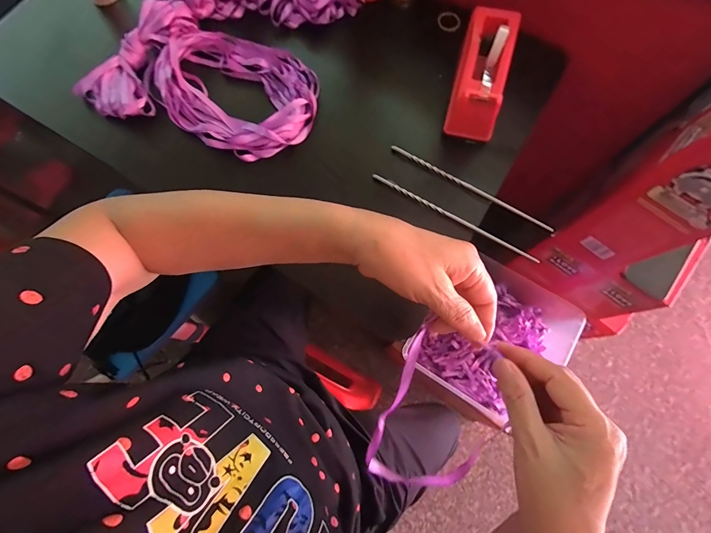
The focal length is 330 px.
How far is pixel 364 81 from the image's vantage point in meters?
0.67

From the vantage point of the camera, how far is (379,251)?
0.23 metres

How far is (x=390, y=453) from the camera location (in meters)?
0.55

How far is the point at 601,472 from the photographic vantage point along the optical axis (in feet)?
0.65

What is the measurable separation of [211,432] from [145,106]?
1.455 feet

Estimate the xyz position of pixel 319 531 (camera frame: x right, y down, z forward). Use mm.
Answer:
(-30, 218, 272)

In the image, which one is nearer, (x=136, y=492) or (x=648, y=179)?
(x=136, y=492)

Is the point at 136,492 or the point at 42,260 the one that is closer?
the point at 136,492

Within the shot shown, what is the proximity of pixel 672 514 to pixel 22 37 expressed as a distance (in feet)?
6.28

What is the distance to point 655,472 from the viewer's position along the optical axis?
104.9cm

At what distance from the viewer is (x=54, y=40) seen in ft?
1.78

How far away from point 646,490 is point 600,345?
43.7cm

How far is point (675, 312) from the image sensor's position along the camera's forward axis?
1.20 metres

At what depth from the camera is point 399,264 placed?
233 millimetres

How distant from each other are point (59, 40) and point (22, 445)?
67.1 centimetres

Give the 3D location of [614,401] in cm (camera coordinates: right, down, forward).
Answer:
(84.1, 43.8, 110.2)

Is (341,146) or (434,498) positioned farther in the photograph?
(434,498)

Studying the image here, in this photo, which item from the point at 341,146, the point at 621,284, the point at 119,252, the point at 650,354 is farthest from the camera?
the point at 650,354

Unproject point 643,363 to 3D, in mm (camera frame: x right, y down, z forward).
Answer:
(961, 324, 1139)

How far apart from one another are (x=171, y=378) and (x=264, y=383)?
13.4cm

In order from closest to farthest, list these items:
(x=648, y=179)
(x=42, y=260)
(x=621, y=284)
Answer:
(x=42, y=260) < (x=648, y=179) < (x=621, y=284)

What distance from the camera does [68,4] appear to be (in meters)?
0.53

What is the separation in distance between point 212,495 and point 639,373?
1391 mm
